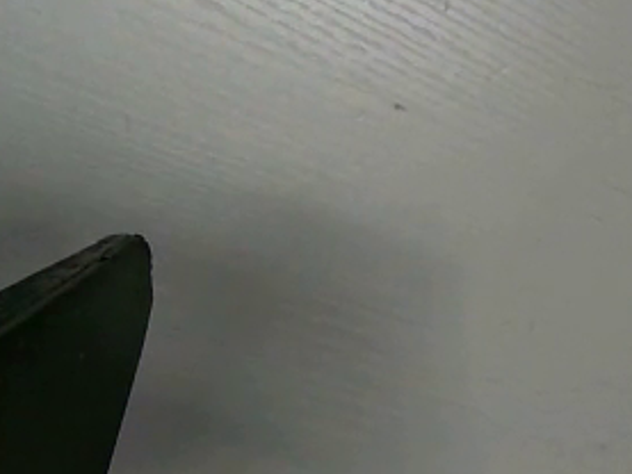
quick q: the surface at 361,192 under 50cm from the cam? Yes
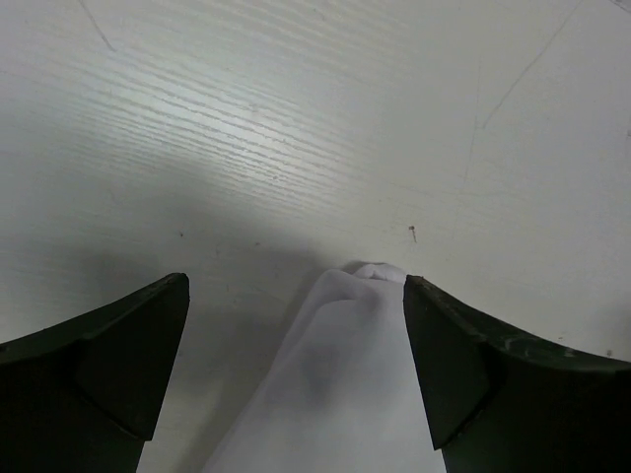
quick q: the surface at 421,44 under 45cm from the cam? Yes
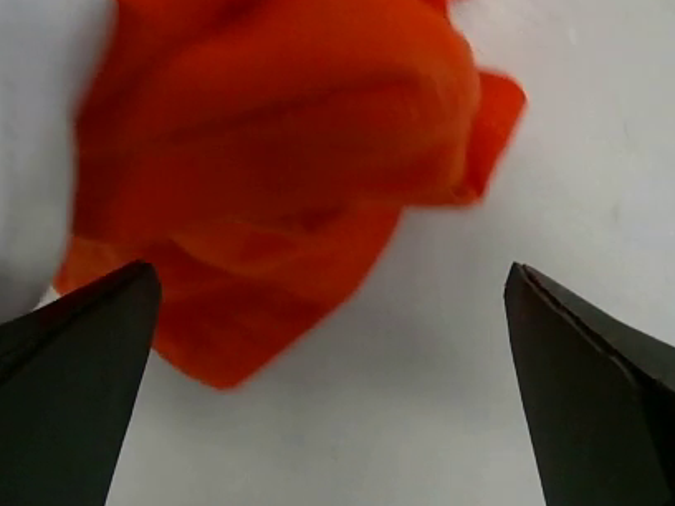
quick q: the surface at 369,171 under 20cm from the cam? Yes
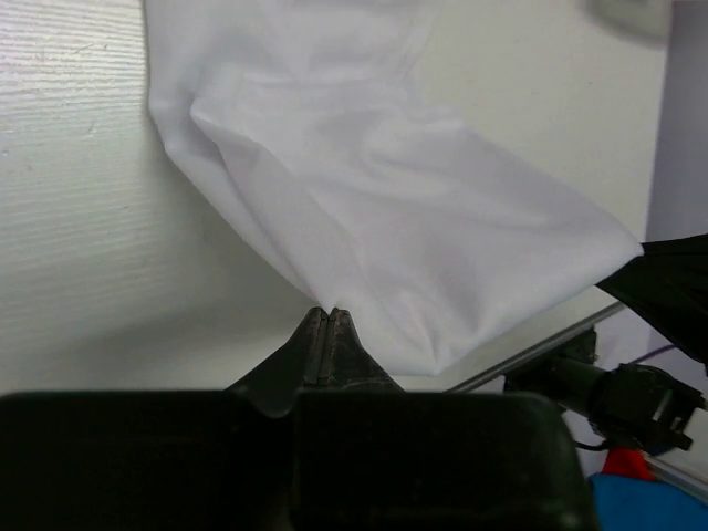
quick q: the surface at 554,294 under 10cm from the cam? No
